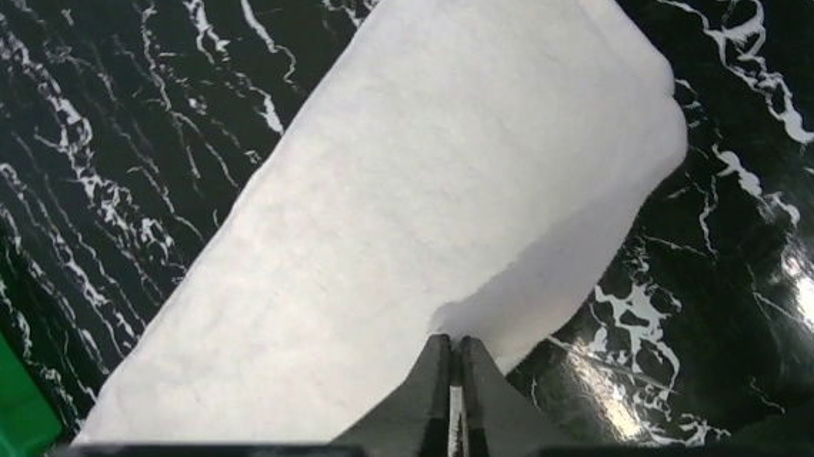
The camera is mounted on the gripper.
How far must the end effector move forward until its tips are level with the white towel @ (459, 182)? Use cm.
13.6 centimetres.
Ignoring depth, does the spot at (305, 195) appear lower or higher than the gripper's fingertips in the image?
Higher.
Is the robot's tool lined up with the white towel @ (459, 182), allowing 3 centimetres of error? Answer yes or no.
No.
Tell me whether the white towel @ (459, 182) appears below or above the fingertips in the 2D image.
Above.
